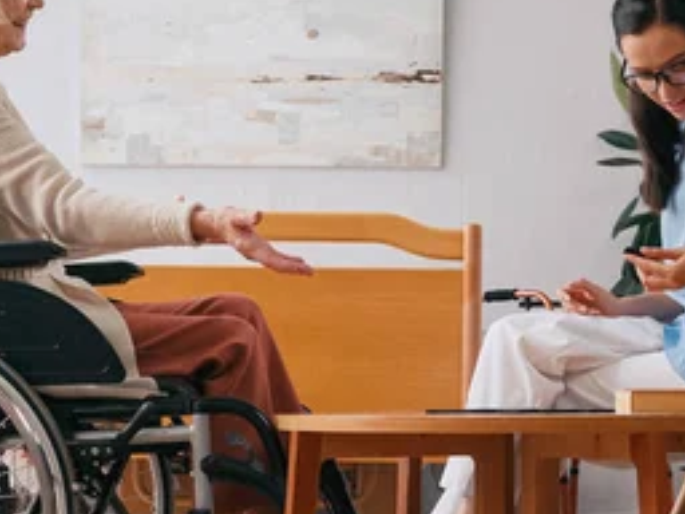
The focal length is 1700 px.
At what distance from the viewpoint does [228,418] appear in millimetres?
2141

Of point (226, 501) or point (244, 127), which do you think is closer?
point (226, 501)

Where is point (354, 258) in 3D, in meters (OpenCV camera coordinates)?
(0.04, 0.00, 5.00)

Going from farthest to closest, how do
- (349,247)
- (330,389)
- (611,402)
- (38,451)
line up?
(349,247), (330,389), (611,402), (38,451)

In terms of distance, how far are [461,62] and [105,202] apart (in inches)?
124

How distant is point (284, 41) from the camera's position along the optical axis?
16.6ft

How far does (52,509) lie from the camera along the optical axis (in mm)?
1945

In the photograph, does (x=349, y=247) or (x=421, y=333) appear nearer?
(x=421, y=333)

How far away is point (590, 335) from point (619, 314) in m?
0.05

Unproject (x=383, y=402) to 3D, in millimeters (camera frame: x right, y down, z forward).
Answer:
(90, 318, 3706)

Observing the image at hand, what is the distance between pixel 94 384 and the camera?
205 centimetres

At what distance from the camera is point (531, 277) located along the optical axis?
5.06 m

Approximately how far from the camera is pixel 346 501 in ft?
7.24

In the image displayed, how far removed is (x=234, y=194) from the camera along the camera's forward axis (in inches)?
199

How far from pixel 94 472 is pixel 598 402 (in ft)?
2.47

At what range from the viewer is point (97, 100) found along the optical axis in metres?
5.07

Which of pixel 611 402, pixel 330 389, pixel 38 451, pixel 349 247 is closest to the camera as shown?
pixel 38 451

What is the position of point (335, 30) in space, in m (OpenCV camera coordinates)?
(-0.02, -0.67, 5.07)

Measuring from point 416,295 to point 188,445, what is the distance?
1.62 meters

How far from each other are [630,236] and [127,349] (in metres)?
3.15

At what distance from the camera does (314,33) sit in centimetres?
507

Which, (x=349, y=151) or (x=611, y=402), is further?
(x=349, y=151)

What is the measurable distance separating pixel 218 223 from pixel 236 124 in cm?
303
